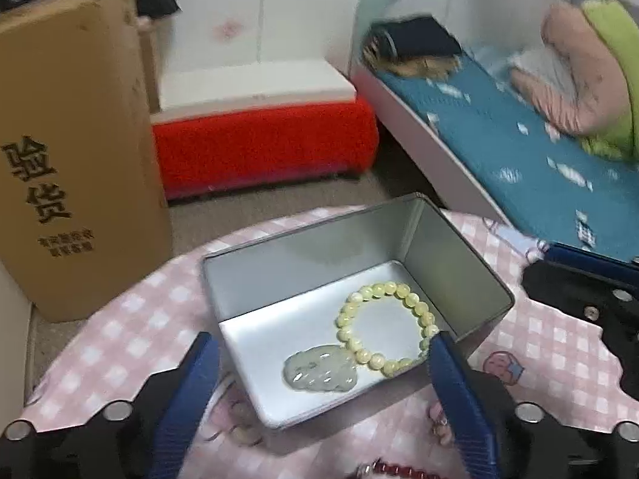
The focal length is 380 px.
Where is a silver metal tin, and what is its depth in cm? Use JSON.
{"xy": [471, 273], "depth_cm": 21.0}
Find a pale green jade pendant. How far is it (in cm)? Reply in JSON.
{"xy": [319, 370], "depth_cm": 21.2}
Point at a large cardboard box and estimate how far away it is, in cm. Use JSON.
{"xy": [46, 152], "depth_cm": 57.4}
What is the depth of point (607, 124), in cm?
103.3
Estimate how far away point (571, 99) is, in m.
1.119
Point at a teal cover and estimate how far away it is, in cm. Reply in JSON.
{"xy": [538, 158], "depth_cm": 100.1}
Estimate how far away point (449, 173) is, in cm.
101.2
